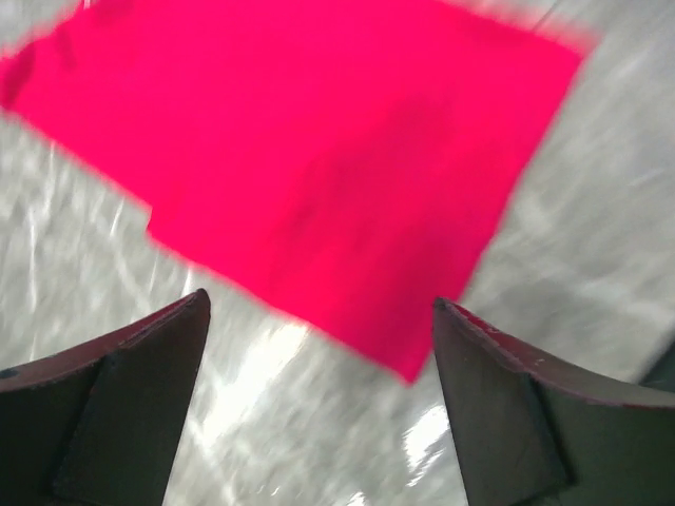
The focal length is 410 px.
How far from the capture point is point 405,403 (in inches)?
11.12

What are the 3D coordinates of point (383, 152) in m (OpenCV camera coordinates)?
(0.035, -0.077, 0.306)

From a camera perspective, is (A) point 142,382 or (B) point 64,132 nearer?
(A) point 142,382

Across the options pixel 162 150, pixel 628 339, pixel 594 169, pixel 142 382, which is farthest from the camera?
pixel 162 150

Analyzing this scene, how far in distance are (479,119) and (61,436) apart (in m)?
0.308

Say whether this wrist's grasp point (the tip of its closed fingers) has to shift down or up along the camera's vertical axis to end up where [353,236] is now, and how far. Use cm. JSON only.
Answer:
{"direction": "up", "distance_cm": 3.1}

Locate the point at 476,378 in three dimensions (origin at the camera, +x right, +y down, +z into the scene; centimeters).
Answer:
(3.5, 3.1, 10.3)

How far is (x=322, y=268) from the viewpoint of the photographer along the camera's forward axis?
29.7 cm

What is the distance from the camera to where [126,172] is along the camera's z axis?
33.1cm

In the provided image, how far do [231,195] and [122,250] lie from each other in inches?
3.89

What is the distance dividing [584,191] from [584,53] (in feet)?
0.357

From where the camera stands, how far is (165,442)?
0.373ft

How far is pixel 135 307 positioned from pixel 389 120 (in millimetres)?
240

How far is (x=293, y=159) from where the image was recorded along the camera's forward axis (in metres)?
0.313

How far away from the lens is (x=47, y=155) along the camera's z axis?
347mm

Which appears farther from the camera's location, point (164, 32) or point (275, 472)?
point (164, 32)

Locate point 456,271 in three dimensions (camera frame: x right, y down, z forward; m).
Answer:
(0.084, 0.011, 0.290)

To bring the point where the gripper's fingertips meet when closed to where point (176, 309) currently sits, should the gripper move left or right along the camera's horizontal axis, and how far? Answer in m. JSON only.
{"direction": "left", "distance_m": 0.043}

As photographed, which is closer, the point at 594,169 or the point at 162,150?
the point at 594,169

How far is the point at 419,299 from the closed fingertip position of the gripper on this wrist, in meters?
0.152

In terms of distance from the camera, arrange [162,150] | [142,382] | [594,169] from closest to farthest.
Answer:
1. [142,382]
2. [594,169]
3. [162,150]

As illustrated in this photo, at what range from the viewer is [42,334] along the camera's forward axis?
1.053ft

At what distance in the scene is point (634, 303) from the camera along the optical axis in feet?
0.905

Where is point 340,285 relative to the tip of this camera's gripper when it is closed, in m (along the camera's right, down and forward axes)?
(0.009, 0.003, 0.144)

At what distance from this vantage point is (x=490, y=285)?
0.946 feet

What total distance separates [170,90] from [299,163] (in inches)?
5.07

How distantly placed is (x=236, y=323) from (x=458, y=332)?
218 millimetres
